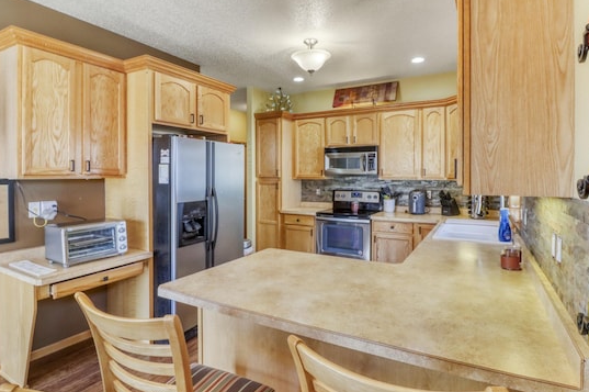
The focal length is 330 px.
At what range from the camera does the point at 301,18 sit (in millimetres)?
2672

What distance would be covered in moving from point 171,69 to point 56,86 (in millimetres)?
848

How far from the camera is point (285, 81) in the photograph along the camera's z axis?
4502 mm

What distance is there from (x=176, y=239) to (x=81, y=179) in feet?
3.09

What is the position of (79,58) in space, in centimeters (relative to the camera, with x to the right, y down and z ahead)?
(-161, -103, 252)

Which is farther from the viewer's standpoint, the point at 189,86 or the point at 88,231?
the point at 189,86

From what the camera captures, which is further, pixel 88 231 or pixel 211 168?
pixel 211 168

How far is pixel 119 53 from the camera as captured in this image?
3072mm

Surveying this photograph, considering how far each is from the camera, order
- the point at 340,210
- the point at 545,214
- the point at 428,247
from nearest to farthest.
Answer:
the point at 545,214
the point at 428,247
the point at 340,210

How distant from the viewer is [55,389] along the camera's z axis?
91.1 inches

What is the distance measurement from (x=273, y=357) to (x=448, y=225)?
228 cm

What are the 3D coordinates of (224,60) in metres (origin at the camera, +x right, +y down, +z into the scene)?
(-0.78, -1.51, 3.69)

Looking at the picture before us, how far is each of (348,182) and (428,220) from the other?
140 cm

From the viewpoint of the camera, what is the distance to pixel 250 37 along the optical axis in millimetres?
3067

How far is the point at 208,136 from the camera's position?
12.0 ft

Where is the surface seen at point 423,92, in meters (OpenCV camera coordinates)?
(1.69, -1.34, 4.22)

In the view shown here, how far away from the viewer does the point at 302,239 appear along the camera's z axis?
15.0 ft

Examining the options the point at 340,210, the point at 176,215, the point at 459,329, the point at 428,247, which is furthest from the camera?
the point at 340,210

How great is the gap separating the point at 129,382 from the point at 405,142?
3.82m

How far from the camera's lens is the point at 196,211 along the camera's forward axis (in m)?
2.99

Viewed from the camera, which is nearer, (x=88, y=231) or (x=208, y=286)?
(x=208, y=286)

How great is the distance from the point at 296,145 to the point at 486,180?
3.93m

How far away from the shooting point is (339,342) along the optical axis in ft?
3.42
